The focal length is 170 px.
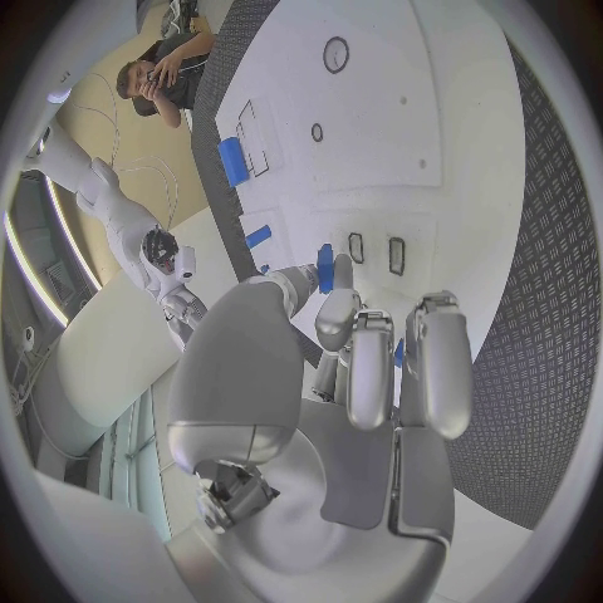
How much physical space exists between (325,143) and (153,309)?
155.9cm

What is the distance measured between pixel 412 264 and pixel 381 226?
31mm

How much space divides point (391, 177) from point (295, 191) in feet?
0.349

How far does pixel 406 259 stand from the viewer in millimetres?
104

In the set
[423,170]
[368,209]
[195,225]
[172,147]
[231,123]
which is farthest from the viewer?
[195,225]

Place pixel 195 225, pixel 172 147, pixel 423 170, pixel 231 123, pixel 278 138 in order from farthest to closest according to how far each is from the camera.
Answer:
pixel 195 225 > pixel 172 147 > pixel 231 123 > pixel 278 138 > pixel 423 170

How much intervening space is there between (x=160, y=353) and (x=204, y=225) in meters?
0.963

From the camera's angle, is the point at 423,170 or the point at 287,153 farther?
the point at 287,153

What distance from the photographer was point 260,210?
0.240 m

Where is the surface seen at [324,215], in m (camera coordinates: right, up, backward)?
(0.019, 0.067, -0.148)

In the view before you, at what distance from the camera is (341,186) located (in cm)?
11.7

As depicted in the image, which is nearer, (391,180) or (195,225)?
(391,180)

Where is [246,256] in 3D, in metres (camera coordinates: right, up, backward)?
(-0.149, 0.101, -0.419)

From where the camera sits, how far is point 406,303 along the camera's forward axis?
12.2 centimetres

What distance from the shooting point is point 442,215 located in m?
0.074

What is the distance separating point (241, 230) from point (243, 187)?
4.55 inches

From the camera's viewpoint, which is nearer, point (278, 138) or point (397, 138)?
point (397, 138)

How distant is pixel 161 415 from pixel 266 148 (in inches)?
59.88

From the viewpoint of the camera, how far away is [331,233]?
0.499 ft

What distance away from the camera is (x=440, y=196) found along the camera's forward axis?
0.232 ft

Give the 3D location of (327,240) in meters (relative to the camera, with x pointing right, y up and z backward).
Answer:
(0.023, 0.051, -0.160)

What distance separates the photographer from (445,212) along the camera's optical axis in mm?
73

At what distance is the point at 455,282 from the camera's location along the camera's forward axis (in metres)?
0.084
